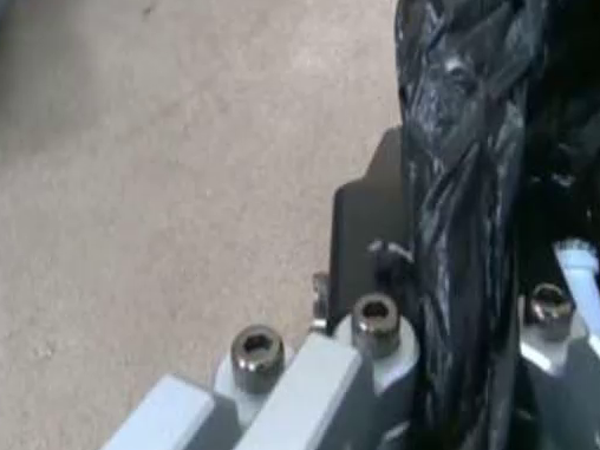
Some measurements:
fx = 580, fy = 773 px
What is the Euclidean distance between the spot at pixel column 363, row 40 and the spot at pixel column 269, row 240 in centimetres? -> about 16.4cm
What is the Euclidean distance between the spot at pixel column 89, row 143 and the spot at pixel column 337, row 72 in centimetres? -> about 21.1cm
What is the Euclidean distance between the spot at pixel column 178, row 130 and the spot at pixel column 255, row 225 in centimetres? -> about 9.7cm
Let me know the depth of the spot at pixel column 145, row 294. Report lengths in centimetres. -> about 43.8cm
Checking: how far is the spot at pixel column 89, row 143 from my camera right now in centimetres? -> about 49.2cm
How far does the camera sit from the spot at pixel column 363, row 40 in centimetres? -> about 50.6cm
Give me the range from the camera to the spot at pixel column 337, row 72. Report lengths in centimetres. -> about 49.7cm
